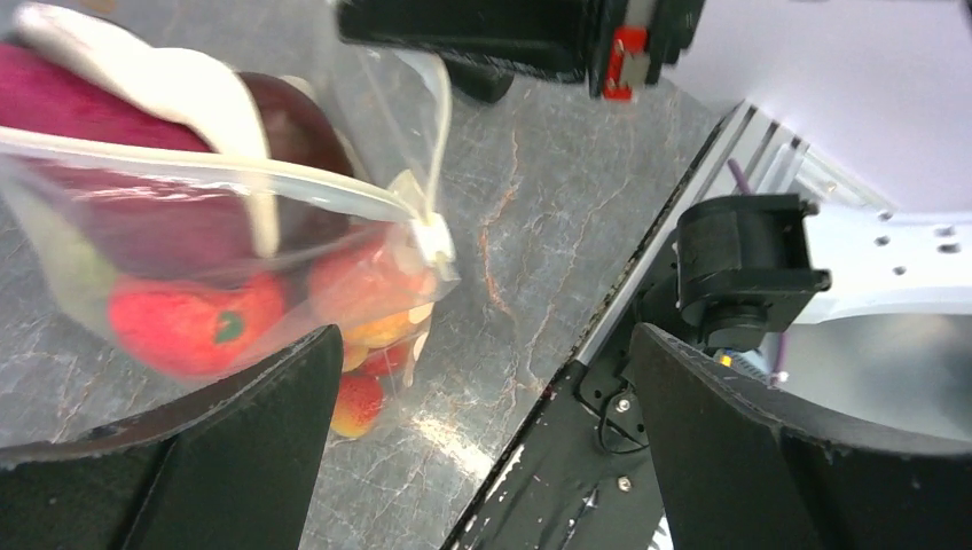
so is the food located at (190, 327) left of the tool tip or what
Yes
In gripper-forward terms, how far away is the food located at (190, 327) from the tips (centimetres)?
2.7
